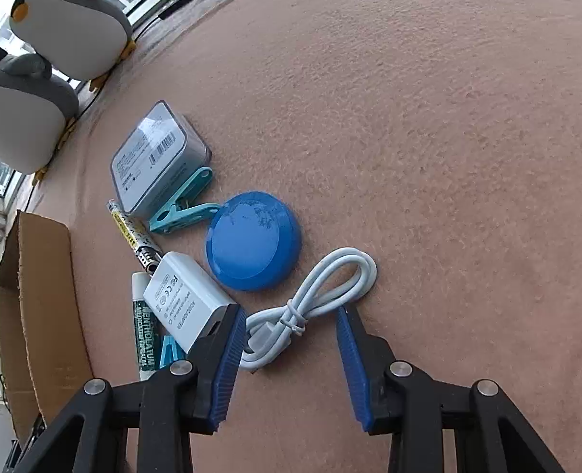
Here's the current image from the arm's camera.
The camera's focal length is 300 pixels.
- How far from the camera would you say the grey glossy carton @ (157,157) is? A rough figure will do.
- It's 0.17 metres away.
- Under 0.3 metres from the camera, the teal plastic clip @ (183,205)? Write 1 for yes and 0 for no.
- 1
